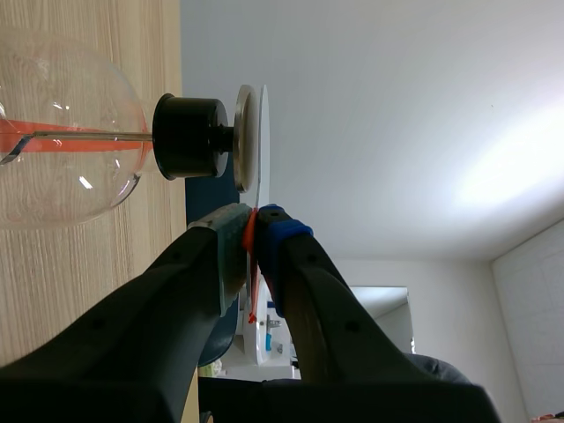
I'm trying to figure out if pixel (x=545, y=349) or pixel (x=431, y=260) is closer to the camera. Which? pixel (x=545, y=349)
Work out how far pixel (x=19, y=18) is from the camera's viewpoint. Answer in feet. 0.7
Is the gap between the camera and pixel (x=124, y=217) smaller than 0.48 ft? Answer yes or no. No.
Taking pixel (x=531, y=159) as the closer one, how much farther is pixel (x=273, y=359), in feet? 2.9
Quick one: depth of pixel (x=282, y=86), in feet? 4.0
